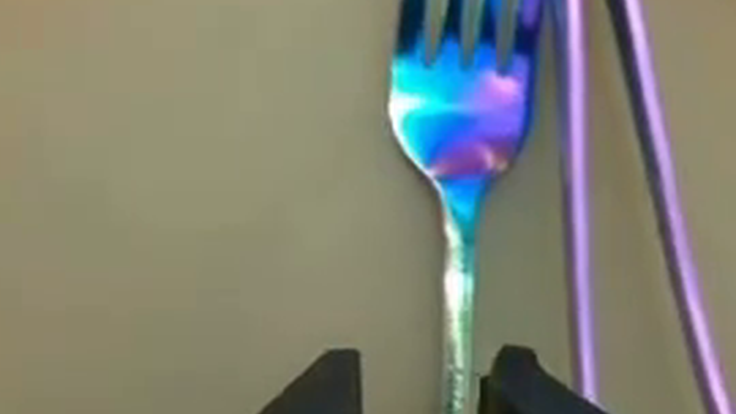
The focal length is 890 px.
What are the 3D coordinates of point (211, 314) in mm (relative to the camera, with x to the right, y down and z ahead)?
(-25, 17, 137)

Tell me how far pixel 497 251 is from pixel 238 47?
5.4cm

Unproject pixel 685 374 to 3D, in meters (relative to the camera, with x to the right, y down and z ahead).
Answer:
(0.050, 0.027, 0.141)

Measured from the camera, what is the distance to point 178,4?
14.9 centimetres

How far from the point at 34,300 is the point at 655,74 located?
109 millimetres

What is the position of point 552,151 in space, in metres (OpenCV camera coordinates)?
(0.030, -0.009, 0.149)

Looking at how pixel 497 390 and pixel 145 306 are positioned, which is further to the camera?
pixel 145 306

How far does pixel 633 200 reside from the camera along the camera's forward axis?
148mm

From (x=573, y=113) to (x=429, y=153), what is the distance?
27 millimetres

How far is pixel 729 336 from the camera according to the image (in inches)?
5.62

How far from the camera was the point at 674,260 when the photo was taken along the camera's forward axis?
5.72 inches

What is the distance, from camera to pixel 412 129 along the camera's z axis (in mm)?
143

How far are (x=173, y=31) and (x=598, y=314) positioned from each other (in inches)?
3.29

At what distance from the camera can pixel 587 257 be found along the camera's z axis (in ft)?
0.473

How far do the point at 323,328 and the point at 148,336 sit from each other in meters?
0.027

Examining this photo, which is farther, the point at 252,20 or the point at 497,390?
the point at 252,20

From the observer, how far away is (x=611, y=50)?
154mm

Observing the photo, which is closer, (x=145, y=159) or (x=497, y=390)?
(x=497, y=390)

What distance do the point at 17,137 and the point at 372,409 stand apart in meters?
0.072

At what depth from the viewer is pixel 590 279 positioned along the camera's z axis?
0.143m

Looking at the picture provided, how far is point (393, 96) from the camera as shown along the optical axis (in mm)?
145
